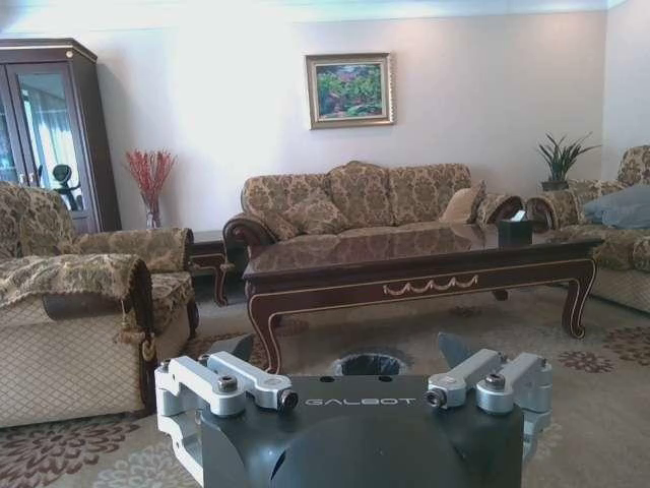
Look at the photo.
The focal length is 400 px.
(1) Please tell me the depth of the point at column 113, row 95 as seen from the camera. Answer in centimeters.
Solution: 346.0 centimeters
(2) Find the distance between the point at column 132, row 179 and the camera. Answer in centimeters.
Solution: 359.1 centimeters
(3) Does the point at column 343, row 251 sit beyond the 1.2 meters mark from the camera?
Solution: yes
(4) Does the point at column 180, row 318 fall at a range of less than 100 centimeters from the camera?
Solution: no
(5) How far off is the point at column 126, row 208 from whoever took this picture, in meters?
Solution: 3.624 meters
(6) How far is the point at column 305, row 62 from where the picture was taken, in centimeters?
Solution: 358.7 centimeters
